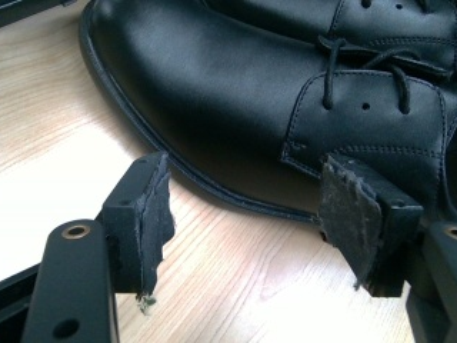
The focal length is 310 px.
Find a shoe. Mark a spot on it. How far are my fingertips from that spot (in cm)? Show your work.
Where the fingertips would meet: at (242, 177), depth ≈ 11.2 cm
Shoe: at (240, 100), depth ≈ 15.4 cm
Ahead = object depth - fingertip depth = 15.4 - 11.2 = 4.2 cm
Right of the fingertips ≈ 0.3 cm
Down from the fingertips ≈ -3.7 cm
Total distance = sqrt(ahead^2 + right^2 + down^2) = sqrt(4.2^2 + 0.3^2 + (-3.7)^2) = 5.6 cm
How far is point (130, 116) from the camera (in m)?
0.175
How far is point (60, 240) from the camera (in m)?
0.066
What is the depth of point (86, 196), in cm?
16.9
